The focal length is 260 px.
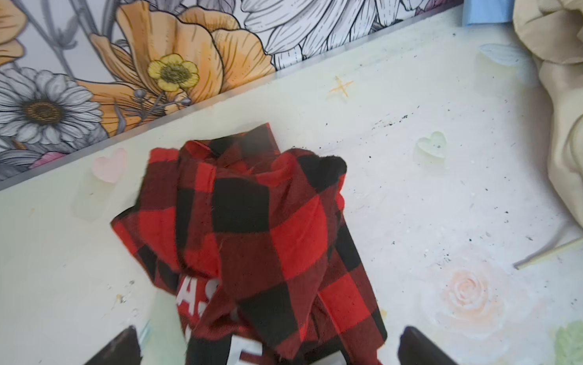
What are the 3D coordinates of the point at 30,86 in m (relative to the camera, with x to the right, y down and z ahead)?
(-0.300, -0.103, 0.285)

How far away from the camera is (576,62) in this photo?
32.8cm

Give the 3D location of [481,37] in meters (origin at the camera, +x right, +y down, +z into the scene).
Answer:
(0.260, -0.185, 0.395)

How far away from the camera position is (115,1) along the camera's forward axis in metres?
0.256

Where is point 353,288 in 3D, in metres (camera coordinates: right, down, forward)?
(0.056, 0.093, 0.247)

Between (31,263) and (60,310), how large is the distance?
0.248ft

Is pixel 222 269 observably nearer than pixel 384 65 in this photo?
Yes

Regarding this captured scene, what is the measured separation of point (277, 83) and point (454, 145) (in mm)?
241

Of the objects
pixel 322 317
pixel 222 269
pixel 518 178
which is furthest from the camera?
pixel 518 178

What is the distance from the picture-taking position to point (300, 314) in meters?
0.167

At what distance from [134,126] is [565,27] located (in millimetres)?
585

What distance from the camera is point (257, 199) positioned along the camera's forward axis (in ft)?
0.568

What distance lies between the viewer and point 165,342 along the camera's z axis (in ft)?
0.884

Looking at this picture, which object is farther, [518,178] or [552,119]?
[552,119]

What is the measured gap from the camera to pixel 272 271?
0.161 meters

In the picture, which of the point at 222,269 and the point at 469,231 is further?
the point at 469,231

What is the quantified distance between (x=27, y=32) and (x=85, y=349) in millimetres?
312

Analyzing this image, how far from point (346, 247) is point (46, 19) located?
35.5 cm

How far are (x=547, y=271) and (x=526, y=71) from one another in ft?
0.780

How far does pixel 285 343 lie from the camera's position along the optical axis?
0.166m

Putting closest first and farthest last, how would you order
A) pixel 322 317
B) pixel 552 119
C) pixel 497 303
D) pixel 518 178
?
1. pixel 322 317
2. pixel 497 303
3. pixel 518 178
4. pixel 552 119

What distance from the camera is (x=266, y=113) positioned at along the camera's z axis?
1.207 feet

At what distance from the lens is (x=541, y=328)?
26.7 centimetres
